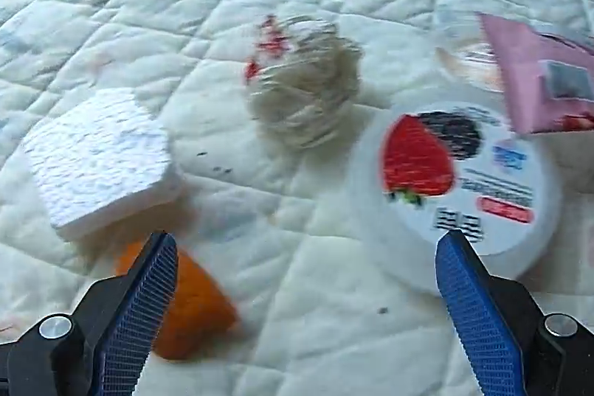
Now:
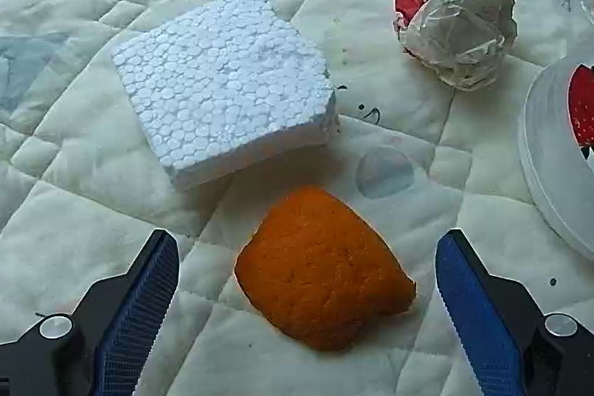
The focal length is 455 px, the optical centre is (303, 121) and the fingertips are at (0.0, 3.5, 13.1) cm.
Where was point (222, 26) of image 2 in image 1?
[98, 116]
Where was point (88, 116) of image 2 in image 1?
[15, 187]
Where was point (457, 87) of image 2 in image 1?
[295, 145]
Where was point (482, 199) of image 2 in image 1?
[318, 240]
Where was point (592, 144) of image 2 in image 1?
[402, 188]
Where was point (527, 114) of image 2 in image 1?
[357, 164]
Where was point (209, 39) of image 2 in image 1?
[89, 127]
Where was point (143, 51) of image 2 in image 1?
[43, 139]
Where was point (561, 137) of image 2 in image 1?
[368, 185]
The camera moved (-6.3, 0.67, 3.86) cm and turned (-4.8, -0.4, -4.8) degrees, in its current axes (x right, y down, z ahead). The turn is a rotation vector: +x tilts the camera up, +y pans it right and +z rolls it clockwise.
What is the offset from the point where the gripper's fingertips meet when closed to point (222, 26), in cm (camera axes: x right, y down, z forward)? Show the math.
In image 1: (98, 116)
Lens distortion: too large to triangulate
Estimated depth: about 15.4 cm
Right of the camera = (x - centre x) * depth / focal length = (222 - 303) * 15.4 / 455 = -2.7 cm
Down from the camera = (y - centre y) * depth / focal length = (26 - 121) * 15.4 / 455 = -3.2 cm
Offset = (right, down, depth) - fingertips = (-2.7, -3.2, 15.4) - (0.0, 3.5, 13.1) = (-2.7, -6.7, 2.3) cm
If I closed now, would that point be between the fingertips? no
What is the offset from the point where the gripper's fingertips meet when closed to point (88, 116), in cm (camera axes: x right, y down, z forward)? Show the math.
In image 1: (15, 187)
Lens distortion: too large to triangulate
Estimated depth: about 15.6 cm
Right of the camera: about -8.0 cm
Down from the camera: about -0.2 cm
Offset = (right, down, depth) - fingertips = (-8.0, -0.2, 15.6) - (0.0, 3.5, 13.1) = (-8.0, -3.7, 2.5) cm
If I closed now, would that point be between the fingertips? no
